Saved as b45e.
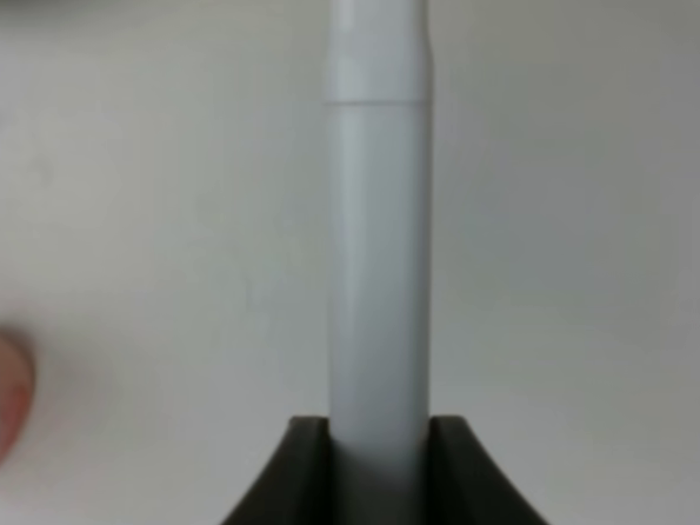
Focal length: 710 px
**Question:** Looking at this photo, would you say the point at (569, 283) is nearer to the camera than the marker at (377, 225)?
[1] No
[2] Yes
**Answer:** 1

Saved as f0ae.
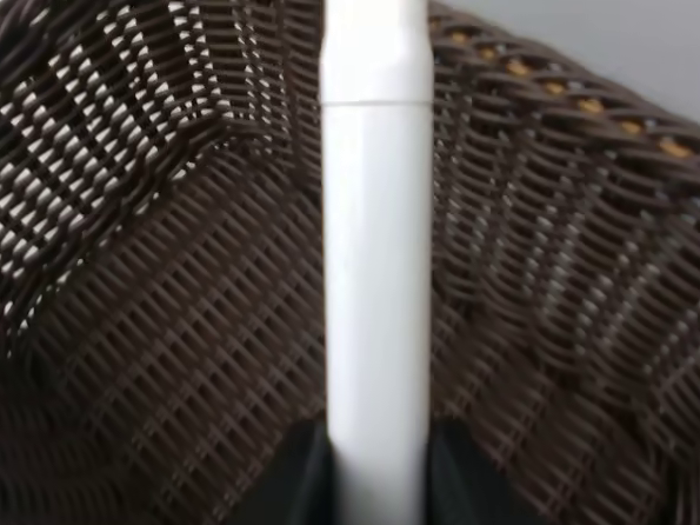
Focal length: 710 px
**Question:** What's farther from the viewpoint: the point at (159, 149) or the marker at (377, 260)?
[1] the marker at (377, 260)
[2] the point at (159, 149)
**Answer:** 2

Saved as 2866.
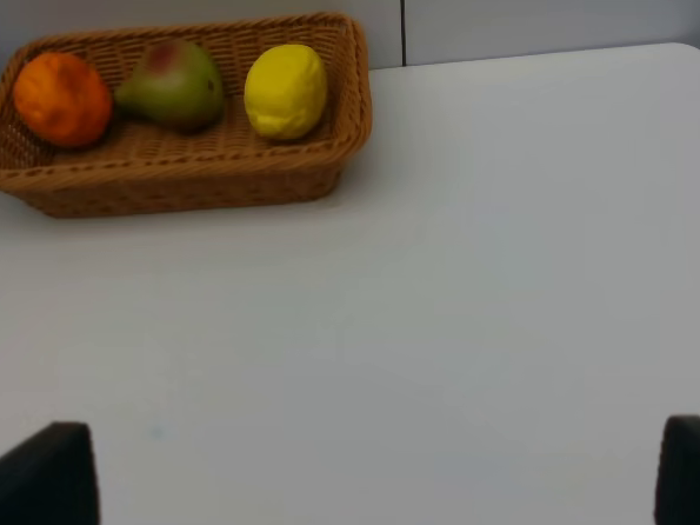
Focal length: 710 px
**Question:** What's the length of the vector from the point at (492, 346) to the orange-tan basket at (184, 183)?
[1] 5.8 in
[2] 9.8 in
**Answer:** 2

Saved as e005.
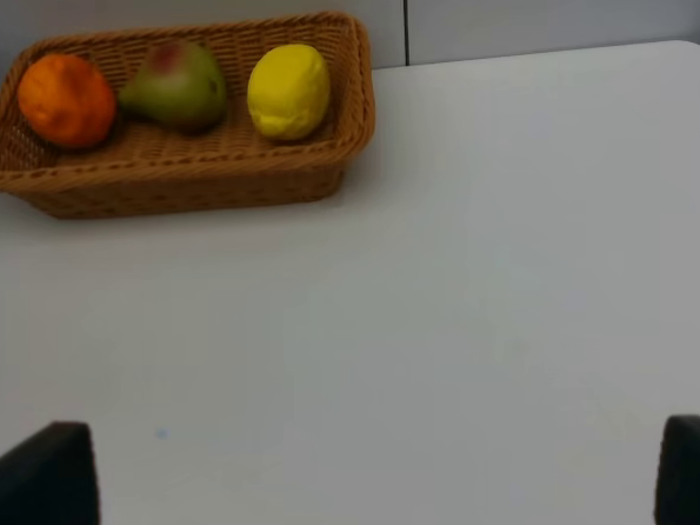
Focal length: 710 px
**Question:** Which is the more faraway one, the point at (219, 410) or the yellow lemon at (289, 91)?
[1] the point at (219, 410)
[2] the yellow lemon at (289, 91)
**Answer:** 2

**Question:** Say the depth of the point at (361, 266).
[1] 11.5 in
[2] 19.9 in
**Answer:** 2

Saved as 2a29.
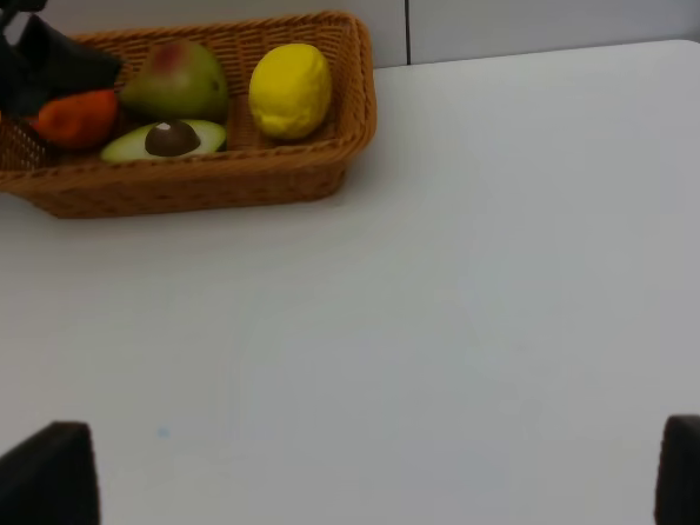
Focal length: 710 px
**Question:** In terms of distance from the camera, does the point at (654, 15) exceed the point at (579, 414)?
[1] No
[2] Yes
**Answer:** 2

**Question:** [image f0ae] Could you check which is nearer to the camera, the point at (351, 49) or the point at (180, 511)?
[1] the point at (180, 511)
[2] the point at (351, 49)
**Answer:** 2

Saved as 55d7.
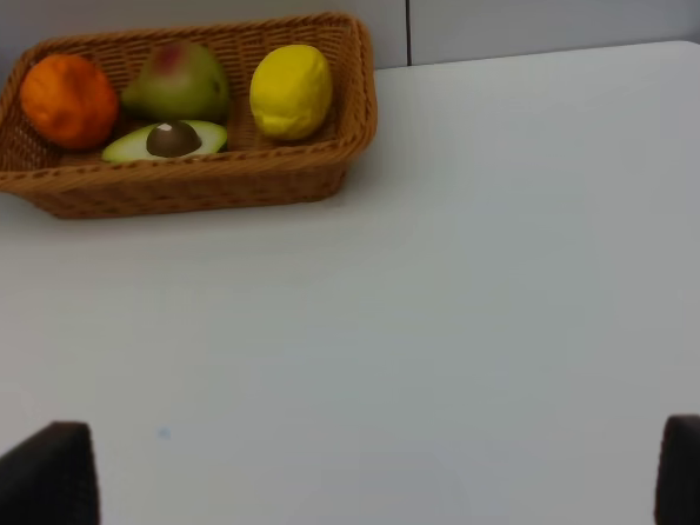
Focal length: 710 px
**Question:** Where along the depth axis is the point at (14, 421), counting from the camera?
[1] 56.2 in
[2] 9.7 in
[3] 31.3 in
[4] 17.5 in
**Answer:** 4

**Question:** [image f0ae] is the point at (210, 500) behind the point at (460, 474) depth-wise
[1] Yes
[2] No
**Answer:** 1

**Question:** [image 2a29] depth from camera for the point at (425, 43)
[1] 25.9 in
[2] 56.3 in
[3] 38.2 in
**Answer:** 1

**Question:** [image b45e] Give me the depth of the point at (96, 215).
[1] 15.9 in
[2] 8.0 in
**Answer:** 2

